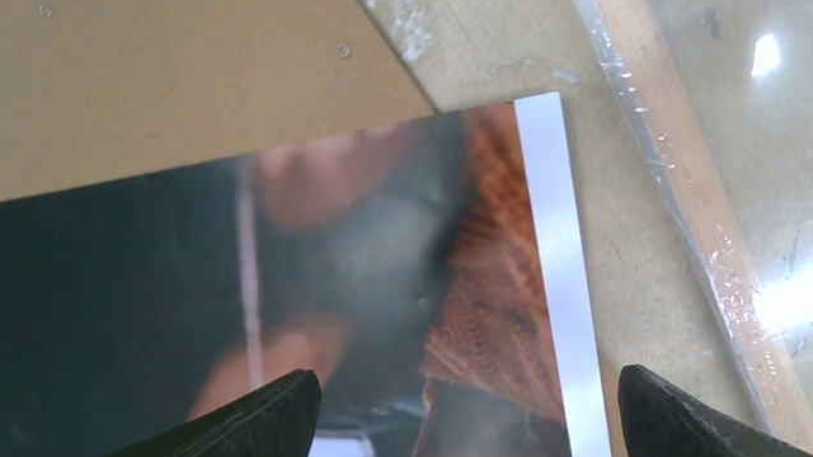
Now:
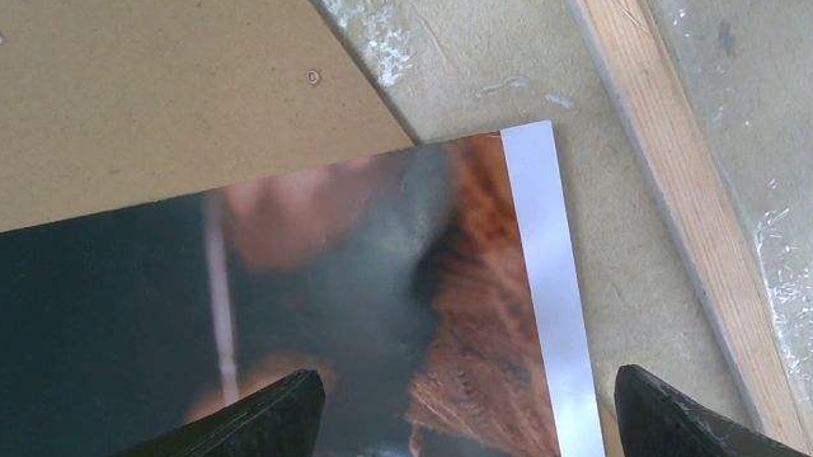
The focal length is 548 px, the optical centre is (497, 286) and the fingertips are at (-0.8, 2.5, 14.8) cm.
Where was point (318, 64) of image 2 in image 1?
[348, 39]
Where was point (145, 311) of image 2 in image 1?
[175, 270]
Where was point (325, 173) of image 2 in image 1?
[353, 138]
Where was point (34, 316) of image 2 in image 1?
[67, 275]
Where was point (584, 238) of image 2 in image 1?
[587, 201]
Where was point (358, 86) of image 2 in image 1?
[385, 60]
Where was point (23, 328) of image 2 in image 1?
[55, 286]
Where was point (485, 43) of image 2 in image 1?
[500, 24]
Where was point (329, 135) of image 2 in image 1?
[357, 104]
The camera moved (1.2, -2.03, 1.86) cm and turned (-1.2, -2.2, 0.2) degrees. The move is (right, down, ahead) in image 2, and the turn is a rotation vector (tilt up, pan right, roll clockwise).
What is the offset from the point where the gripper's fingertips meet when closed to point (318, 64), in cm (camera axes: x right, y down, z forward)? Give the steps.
In image 1: (348, 39)
Lens distortion: small
With the camera's turn undone = (348, 39) rotated by (1.2, 2.2, -0.2) degrees = (368, 28)
Parallax in x = 368 - 318 = 50 px
Pixels from centre = 368 - 497 = -129 px
Depth = (focal length * move right - pixels from centre * move ahead) / parallax = (548 * 1.2 - (-129) * 1.86) / 50 = (657.6 - (-239.94)) / 50 = 897.54 / 50 = 18.0 cm
Right of the camera = (x - centre x) * depth / focal length = (318 - 497) * 18.0 / 548 = -5.9 cm
Down from the camera = (y - centre y) * depth / focal length = (64 - 286) * 18.0 / 548 = -7.3 cm
From the fingertips = (right, down, depth) - fingertips = (-5.9, -7.3, 18.0) - (-0.8, 2.5, 14.8) = (-5.1, -9.8, 3.2) cm
Between the fingers? no
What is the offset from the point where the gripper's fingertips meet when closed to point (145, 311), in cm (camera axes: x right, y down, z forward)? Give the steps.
In image 1: (175, 270)
Lens distortion: small
With the camera's turn undone = (175, 270) rotated by (1.2, 2.2, -0.2) degrees = (202, 260)
Parallax in x = 202 - 145 = 57 px
Pixels from centre = 202 - 497 = -295 px
Depth = (focal length * move right - pixels from centre * move ahead) / parallax = (548 * 1.2 - (-295) * 1.86) / 57 = (657.6 - (-548.7)) / 57 = 1206.3 / 57 = 21.2 cm
Right of the camera ≈ -13.8 cm
Down from the camera ≈ 1.0 cm
From the fingertips = (right, down, depth) - fingertips = (-13.8, 1.0, 21.2) - (-0.8, 2.5, 14.8) = (-13.0, -1.5, 6.4) cm
Between the fingers? no
